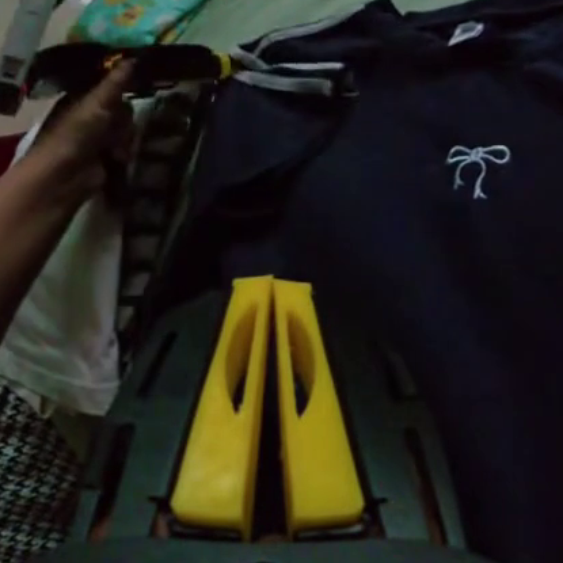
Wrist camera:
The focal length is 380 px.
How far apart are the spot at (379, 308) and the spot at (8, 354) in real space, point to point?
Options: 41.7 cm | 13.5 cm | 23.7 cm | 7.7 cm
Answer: 41.7 cm
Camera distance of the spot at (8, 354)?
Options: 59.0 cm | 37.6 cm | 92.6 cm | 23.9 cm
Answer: 37.6 cm
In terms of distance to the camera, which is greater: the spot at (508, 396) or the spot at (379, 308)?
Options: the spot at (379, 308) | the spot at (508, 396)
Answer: the spot at (379, 308)
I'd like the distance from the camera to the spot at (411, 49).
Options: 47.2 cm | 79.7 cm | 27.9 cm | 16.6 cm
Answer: 27.9 cm
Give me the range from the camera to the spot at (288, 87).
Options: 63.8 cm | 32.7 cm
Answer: 32.7 cm
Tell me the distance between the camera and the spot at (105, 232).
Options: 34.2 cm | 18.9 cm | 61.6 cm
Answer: 34.2 cm
